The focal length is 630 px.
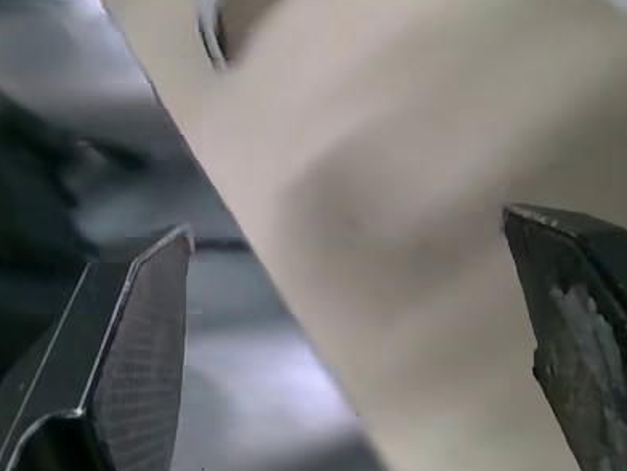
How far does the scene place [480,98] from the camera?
13.1cm

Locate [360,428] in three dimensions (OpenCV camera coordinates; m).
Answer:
(0.009, 0.039, 0.131)

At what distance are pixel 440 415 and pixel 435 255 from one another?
31mm

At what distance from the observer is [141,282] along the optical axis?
78 mm

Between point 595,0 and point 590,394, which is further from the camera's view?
point 595,0

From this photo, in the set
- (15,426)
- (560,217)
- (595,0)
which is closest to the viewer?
(15,426)

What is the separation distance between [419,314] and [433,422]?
0.068 feet

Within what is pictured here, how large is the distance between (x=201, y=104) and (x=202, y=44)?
1.7cm

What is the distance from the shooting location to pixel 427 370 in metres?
0.13

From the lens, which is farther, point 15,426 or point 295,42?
point 295,42

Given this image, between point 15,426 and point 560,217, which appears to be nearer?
point 15,426

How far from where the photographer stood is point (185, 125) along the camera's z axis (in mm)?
156

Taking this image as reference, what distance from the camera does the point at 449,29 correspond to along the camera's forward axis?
0.14 m

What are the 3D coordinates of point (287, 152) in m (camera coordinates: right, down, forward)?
(-0.006, -0.019, 0.145)

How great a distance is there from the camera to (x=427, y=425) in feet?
0.41

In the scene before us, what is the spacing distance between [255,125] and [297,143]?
0.01 metres

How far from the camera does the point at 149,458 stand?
0.07 m

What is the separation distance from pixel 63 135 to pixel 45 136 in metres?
0.01

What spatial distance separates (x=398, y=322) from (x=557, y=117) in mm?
53

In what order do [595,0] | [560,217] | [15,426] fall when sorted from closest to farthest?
[15,426] → [560,217] → [595,0]

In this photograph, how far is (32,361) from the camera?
2.61 inches

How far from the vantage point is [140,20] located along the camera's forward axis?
16.7 centimetres

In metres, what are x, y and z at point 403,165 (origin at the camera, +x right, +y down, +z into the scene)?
(0.019, -0.015, 0.134)
